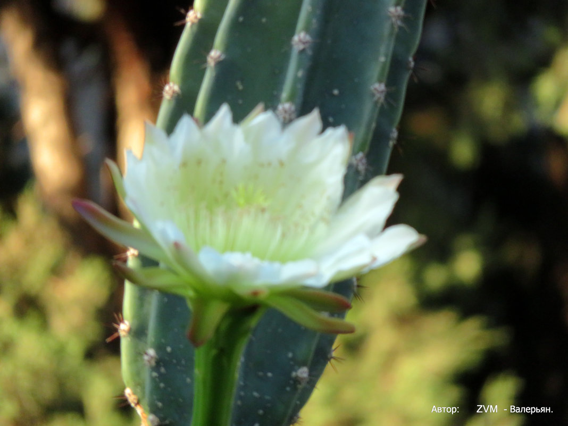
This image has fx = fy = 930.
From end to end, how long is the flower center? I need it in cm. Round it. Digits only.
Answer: 6
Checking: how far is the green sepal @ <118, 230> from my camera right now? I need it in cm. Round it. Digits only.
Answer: 34
